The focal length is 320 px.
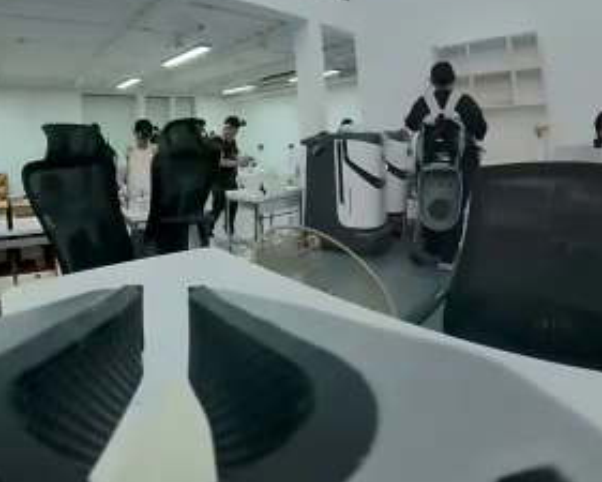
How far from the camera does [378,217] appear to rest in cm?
317.0

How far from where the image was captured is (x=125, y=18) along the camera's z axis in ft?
8.630

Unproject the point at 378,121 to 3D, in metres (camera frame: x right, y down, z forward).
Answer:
(0.996, -1.379, 3.932)

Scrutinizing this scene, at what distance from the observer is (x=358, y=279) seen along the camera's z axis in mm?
2790

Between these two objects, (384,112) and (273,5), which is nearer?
(273,5)

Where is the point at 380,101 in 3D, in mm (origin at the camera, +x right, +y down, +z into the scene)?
(1041, -1594, 3856)

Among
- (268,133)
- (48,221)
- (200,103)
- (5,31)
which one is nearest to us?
(48,221)

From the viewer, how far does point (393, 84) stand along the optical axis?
3688 mm

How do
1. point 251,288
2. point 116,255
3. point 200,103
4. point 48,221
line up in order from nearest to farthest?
point 251,288 → point 48,221 → point 116,255 → point 200,103

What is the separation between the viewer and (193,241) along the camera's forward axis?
4.871ft

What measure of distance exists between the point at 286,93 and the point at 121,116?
3594 millimetres

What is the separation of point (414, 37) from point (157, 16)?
3.011m

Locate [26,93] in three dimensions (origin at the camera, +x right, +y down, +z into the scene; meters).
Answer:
(-5.128, -2.609, 4.126)

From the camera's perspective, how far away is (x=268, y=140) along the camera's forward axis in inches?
265.99

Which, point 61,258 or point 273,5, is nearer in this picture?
point 61,258

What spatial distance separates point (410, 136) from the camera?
11.991 feet

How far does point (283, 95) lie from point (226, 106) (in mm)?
1445

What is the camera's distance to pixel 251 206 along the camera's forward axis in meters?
3.158

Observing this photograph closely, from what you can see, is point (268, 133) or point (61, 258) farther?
point (268, 133)

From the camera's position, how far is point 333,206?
314.7 centimetres

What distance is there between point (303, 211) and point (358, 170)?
2.587 feet

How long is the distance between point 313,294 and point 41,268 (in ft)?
7.367

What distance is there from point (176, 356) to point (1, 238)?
202.8 cm
